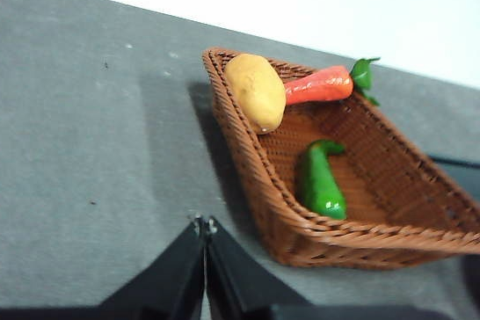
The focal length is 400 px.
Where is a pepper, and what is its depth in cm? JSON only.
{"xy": [321, 181], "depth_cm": 32.8}
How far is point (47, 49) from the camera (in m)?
0.466
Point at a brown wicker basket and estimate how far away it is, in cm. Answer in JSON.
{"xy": [268, 201], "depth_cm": 25.5}
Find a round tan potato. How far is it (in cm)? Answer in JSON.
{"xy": [256, 91], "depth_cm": 38.7}
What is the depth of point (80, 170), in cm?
31.3
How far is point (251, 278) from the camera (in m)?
0.089
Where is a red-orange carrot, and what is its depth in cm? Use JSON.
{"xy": [319, 86], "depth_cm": 45.5}
